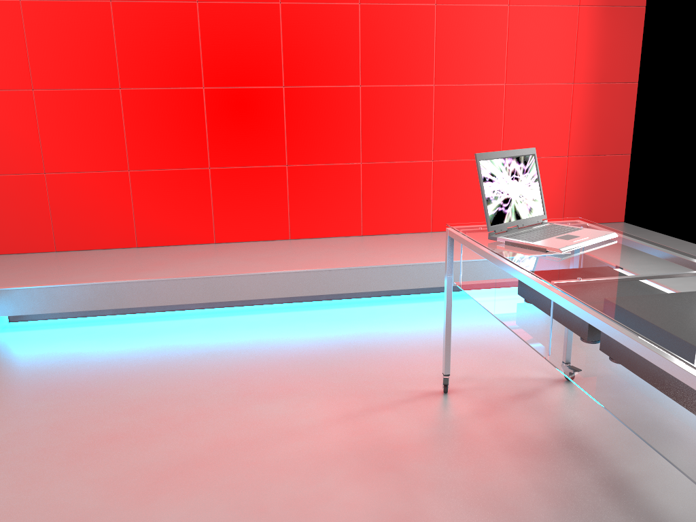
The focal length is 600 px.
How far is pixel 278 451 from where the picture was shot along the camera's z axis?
205 cm

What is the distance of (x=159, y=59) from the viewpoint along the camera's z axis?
3.69m

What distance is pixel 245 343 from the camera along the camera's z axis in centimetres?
298

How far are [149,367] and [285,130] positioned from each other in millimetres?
1853

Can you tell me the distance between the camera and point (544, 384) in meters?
2.50

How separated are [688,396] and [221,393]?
1.74 m

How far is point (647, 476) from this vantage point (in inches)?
73.9

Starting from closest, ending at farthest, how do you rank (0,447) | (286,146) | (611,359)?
(611,359) → (0,447) → (286,146)

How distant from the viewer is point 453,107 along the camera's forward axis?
4.07 m

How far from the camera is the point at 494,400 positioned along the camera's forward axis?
93.3 inches

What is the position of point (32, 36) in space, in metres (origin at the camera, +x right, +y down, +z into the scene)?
(-1.85, -1.32, 3.54)

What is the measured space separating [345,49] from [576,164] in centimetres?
184

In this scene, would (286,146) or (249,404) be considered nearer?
(249,404)

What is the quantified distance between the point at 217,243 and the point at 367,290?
1177 millimetres

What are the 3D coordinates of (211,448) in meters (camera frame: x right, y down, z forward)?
(-0.47, 0.65, 2.07)

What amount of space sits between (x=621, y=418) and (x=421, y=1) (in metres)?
3.27

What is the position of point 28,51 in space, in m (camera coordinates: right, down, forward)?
(-1.89, -1.23, 3.56)

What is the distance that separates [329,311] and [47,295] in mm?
1492

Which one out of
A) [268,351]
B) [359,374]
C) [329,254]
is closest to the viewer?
[359,374]

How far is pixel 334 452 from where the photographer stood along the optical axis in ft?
6.68

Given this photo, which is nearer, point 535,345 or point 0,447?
point 535,345

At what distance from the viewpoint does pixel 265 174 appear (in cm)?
397

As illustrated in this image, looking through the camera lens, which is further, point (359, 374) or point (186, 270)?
point (186, 270)
